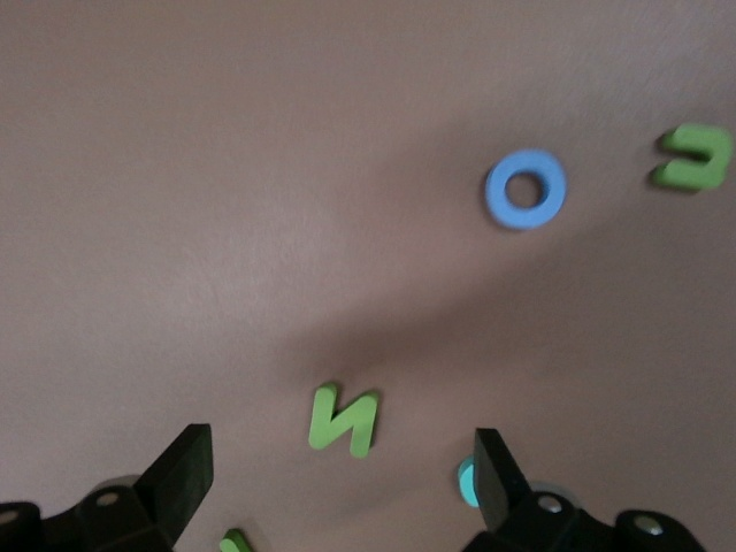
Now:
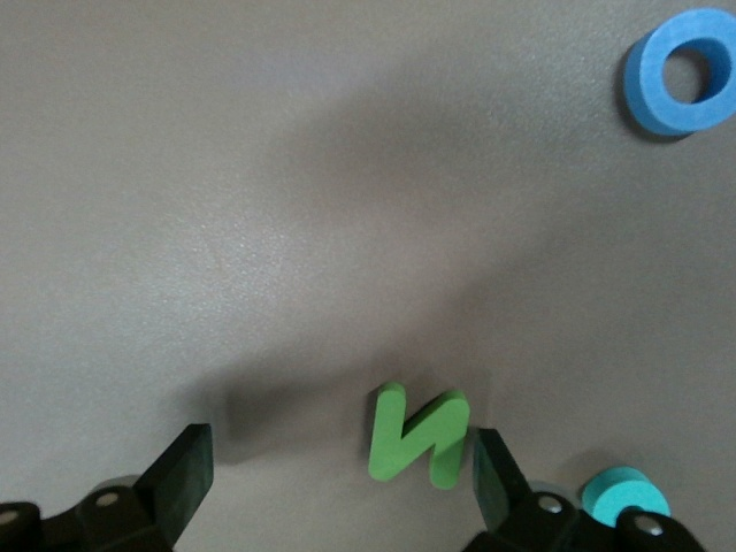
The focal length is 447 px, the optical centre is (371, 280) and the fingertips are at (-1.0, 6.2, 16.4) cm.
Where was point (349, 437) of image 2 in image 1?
[295, 419]
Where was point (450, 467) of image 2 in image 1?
[364, 443]
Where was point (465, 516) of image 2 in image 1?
[374, 479]
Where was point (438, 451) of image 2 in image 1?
[355, 431]
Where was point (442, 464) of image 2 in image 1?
[358, 440]
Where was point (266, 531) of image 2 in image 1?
[239, 481]
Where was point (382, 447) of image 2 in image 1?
[317, 426]
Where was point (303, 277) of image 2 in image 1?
[271, 309]
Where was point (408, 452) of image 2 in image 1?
[335, 431]
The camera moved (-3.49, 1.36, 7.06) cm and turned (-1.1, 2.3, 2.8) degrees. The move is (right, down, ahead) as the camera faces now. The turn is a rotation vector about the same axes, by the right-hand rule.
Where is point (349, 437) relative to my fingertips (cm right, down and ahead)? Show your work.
In image 1: (295, 419)
Lens distortion: small
Corrected for the turn = (295, 419) rotated by (1.1, -2.3, -2.8) degrees = (284, 415)
Disparity in x = 284 - 349 = -65 px
Pixels from centre = 284 - 371 = -87 px
Depth = (focal length × move right - pixels from centre × move ahead) / disparity = (447 × (-3.49) - (-87) × 7.06) / (-65) = (-1560.03 - (-614.22)) / (-65) = -945.81 / (-65) = 14.6 cm
Right of the camera = (x - centre x) × depth / focal length = (349 - 371) × 14.6 / 447 = -0.7 cm
Down from the camera = (y - centre y) × depth / focal length = (437 - 280) × 14.6 / 447 = 5.1 cm
From the fingertips = (right, down, depth) - fingertips = (-0.7, 5.1, 14.6) - (-1.0, 6.2, 16.4) = (0.3, -1.1, -1.8) cm
Between the fingers? maybe
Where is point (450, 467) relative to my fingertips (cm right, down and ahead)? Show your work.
In image 1: (364, 443)
Lens distortion: small
Corrected for the turn = (364, 443) rotated by (1.1, -2.3, -2.8) degrees = (354, 434)
Disparity in x = 354 - 450 = -96 px
Pixels from centre = 354 - 371 = -17 px
Depth = (focal length × move right - pixels from centre × move ahead) / disparity = (447 × (-3.49) - (-17) × 7.06) / (-96) = (-1560.03 - (-120.02)) / (-96) = -1440.01 / (-96) = 15.0 cm
Right of the camera = (x - centre x) × depth / focal length = (450 - 371) × 15.0 / 447 = 2.7 cm
Down from the camera = (y - centre y) × depth / focal length = (467 - 280) × 15.0 / 447 = 6.3 cm
From the fingertips = (right, down, depth) - fingertips = (2.7, 6.3, 15.0) - (-1.0, 6.2, 16.4) = (3.7, 0.1, -1.4) cm
Between the fingers? maybe
